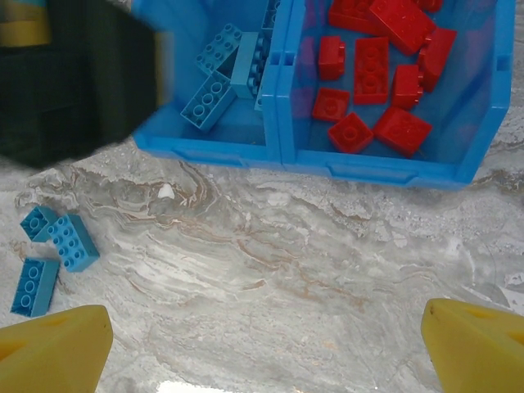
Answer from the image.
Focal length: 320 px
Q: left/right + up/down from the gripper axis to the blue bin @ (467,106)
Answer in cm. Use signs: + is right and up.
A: [+15.7, +3.1]
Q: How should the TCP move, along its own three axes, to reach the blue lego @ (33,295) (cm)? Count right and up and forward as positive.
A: [-26.6, -18.8, +21.5]
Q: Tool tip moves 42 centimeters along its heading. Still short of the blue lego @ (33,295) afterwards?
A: no
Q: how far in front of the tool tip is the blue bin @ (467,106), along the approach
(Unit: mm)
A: 181
